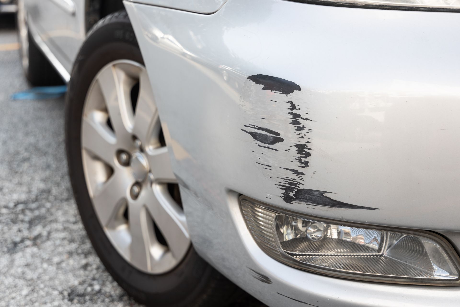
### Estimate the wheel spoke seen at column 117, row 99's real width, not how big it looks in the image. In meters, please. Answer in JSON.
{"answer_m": 0.05}

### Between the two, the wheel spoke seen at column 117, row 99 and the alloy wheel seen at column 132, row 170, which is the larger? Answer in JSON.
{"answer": "alloy wheel"}

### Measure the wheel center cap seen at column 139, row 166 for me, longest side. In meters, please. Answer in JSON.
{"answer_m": 0.06}

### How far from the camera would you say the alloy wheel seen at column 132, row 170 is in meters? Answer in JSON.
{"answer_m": 1.31}

